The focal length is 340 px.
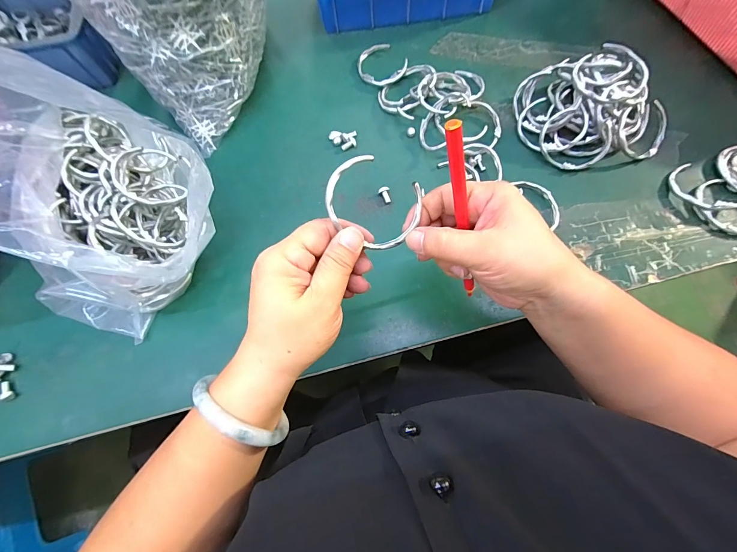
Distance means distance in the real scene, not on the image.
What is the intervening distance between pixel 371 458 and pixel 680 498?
141 mm

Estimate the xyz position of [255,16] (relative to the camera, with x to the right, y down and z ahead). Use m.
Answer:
(-0.121, -0.278, 0.360)

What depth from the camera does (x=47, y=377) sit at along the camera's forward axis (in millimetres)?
332

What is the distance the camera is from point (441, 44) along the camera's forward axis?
42.8cm

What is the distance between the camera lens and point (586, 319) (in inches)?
8.53

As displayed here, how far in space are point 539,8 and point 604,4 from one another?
7.8 centimetres

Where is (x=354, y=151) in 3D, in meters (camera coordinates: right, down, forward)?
(-0.016, -0.144, 0.390)

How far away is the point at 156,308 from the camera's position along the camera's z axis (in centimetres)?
32.6

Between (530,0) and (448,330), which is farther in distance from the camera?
(530,0)

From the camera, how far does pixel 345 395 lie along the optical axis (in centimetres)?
38.7

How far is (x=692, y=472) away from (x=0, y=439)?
52.0 cm

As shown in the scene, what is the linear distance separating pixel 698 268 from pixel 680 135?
153 millimetres

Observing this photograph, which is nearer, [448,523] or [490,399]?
[448,523]

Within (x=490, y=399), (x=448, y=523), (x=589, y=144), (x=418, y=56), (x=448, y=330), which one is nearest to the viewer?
(x=448, y=523)

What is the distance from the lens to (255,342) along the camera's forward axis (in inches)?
7.82

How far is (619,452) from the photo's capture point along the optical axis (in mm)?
169

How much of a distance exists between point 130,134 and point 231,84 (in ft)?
0.390

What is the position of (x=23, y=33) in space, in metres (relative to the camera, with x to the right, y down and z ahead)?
(-0.465, -0.327, 0.453)

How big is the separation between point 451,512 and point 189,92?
45.4 centimetres

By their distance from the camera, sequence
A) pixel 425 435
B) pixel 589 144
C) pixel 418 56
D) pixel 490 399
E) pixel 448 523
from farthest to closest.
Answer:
pixel 418 56 > pixel 589 144 > pixel 490 399 > pixel 425 435 > pixel 448 523

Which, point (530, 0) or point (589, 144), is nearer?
point (589, 144)

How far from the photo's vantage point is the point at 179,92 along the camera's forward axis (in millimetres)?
379

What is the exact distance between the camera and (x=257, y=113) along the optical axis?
41.5cm
